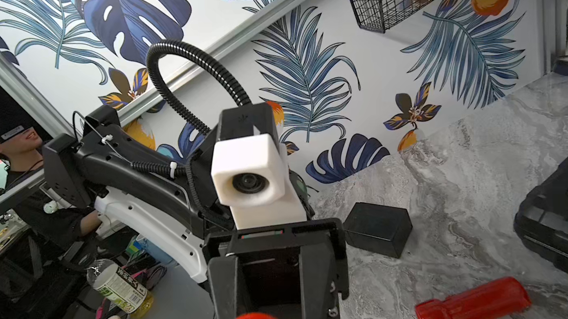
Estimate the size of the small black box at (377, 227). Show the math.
True size ≈ 10.9 cm
Edge pixels: (346, 219), (408, 235)
Size in the image = √((408 - 346)² + (235 - 219)²) = 64 px
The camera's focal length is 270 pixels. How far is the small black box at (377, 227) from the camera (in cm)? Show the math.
Distance from the camera = focal length × true size / size in the image = 270 × 10.9 / 64 = 46.0 cm
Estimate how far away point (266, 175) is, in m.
0.140
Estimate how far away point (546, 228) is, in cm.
32.4
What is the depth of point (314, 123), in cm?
69.8
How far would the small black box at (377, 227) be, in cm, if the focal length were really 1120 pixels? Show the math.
Distance from the camera = focal length × true size / size in the image = 1120 × 10.9 / 64 = 190.8 cm
